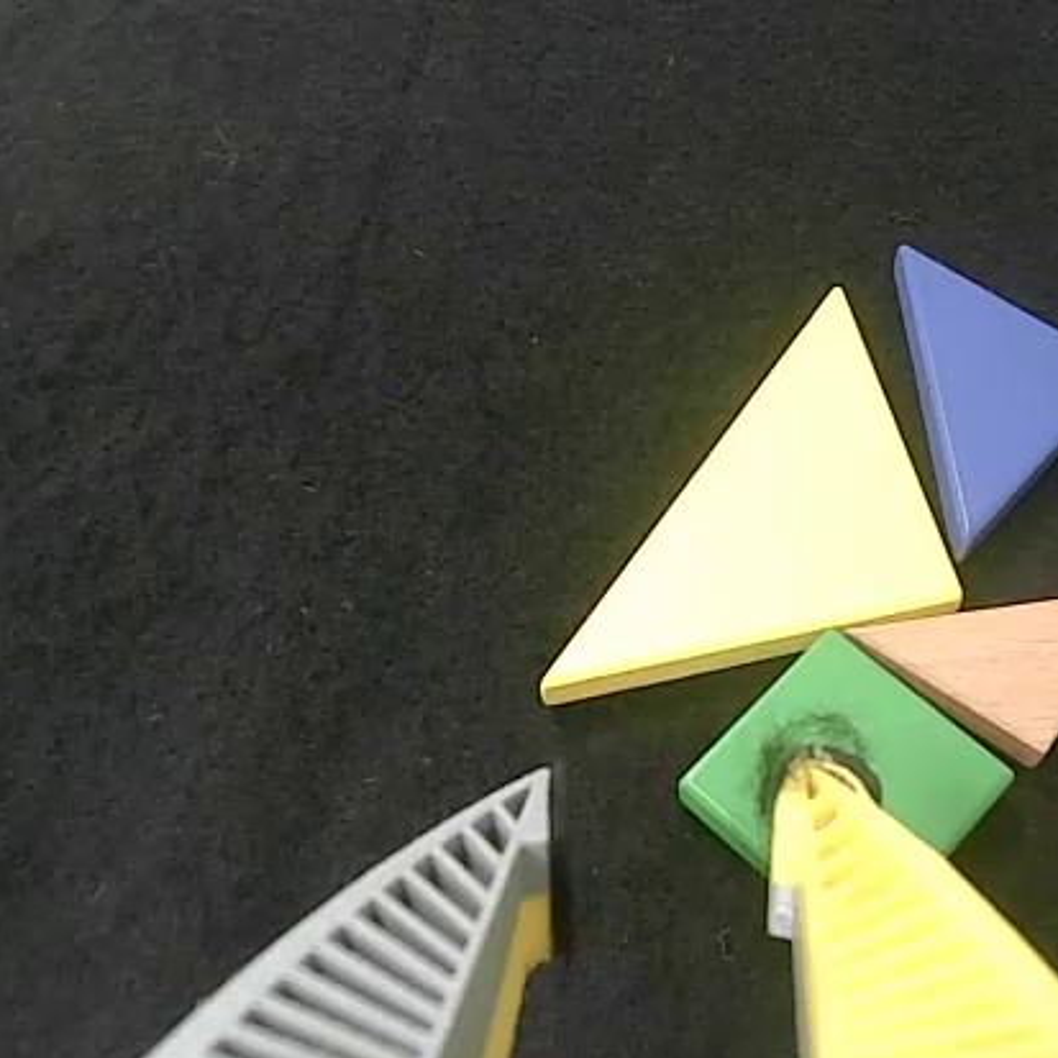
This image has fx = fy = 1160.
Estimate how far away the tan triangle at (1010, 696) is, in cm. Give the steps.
True span ~ 2.4 cm
Edge pixels: (998, 607), (1020, 762)
Span in pixels = sqrt((1020 - 998)**2 + (762 - 607)**2) = 157 px
Depth = focal length * true span / span in pixels = 1160 * 2.4 / 157 = 17.7 cm
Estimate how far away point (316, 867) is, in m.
0.175
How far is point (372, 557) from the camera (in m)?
0.199
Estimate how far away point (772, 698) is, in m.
0.172
